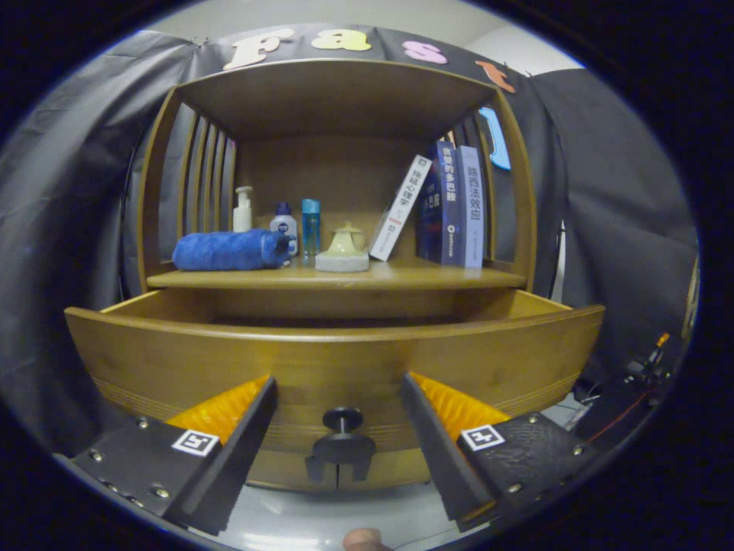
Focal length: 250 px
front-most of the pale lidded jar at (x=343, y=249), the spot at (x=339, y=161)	pale lidded jar at (x=343, y=249)
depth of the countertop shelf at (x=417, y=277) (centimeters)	30.8
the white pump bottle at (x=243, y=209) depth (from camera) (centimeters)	49.1
